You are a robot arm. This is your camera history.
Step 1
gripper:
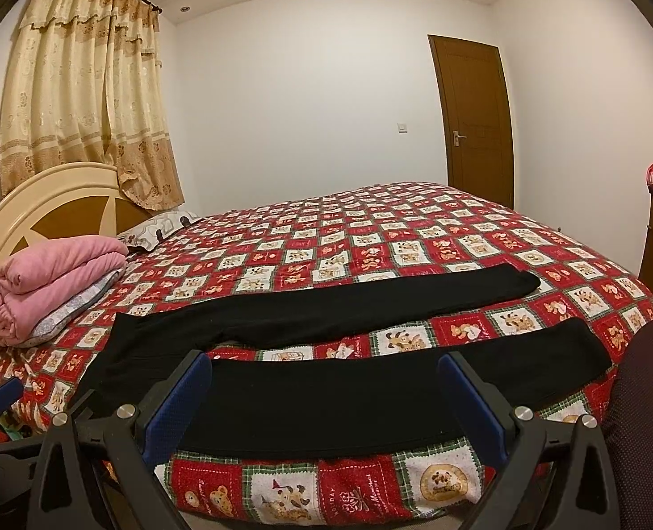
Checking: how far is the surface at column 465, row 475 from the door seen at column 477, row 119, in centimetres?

288

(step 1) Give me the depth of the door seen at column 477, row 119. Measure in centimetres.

213

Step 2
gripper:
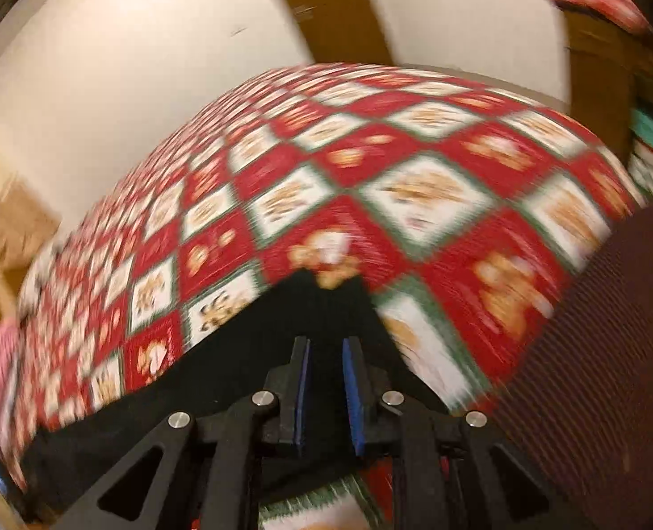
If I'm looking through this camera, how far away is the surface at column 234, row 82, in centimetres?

172

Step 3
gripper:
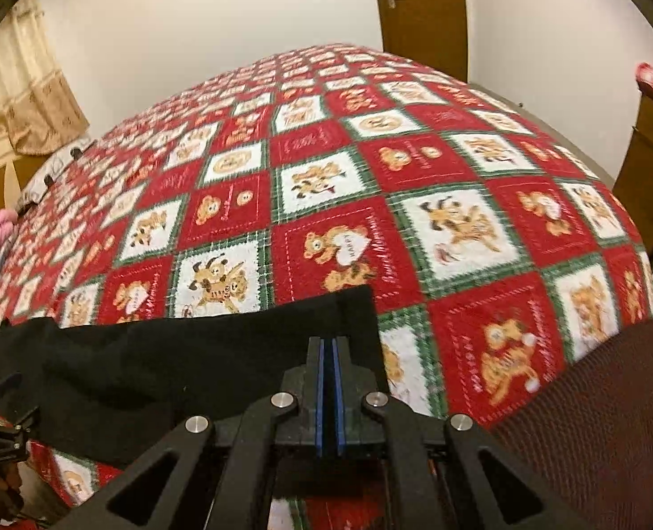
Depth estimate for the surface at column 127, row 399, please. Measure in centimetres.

15

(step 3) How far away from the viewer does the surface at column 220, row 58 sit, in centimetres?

150

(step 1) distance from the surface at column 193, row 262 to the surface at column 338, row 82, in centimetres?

208

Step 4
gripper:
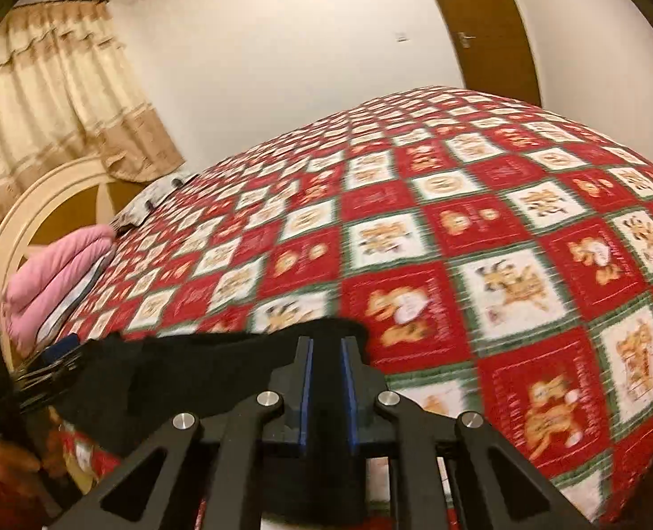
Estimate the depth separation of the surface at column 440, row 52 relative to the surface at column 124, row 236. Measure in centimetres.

56

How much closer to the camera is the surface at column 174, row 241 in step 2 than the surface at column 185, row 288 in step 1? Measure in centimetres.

31

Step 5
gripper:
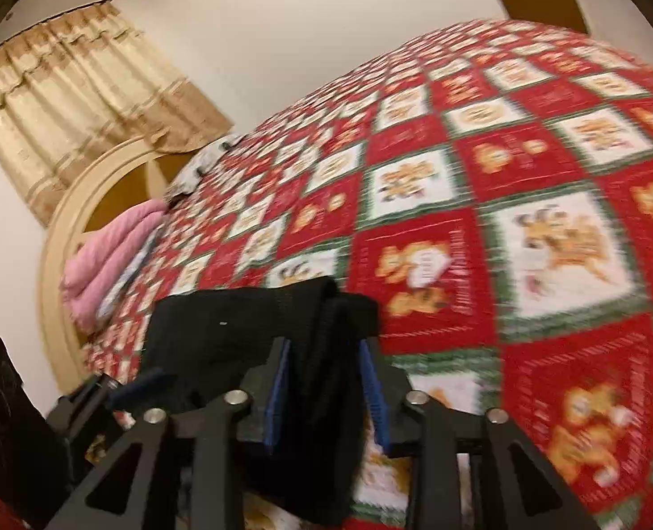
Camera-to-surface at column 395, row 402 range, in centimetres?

8

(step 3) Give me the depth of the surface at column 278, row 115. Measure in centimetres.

39

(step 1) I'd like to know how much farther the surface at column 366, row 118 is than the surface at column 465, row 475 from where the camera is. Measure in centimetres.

197

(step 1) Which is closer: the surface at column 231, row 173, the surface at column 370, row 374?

surface at column 370, row 374

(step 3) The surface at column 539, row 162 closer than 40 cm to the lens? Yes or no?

Yes

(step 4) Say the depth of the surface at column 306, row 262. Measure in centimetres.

31

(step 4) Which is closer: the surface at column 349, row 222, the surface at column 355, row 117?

surface at column 349, row 222

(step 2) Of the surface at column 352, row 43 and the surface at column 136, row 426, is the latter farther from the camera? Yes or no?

No

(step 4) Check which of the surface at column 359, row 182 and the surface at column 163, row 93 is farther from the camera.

surface at column 163, row 93

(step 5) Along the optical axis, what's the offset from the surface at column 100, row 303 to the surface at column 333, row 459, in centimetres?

-55

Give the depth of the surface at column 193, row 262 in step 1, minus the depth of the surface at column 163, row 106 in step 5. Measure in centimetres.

-58

